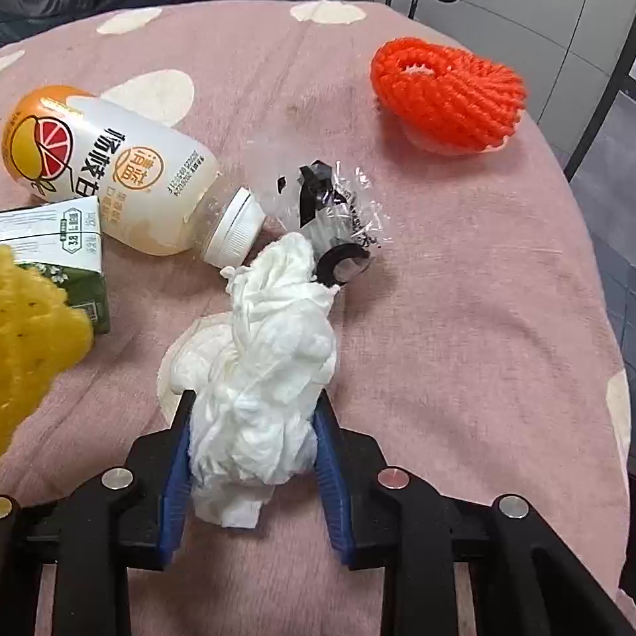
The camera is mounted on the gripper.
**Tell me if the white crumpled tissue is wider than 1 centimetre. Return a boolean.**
True

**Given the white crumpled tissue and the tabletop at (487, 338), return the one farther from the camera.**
tabletop

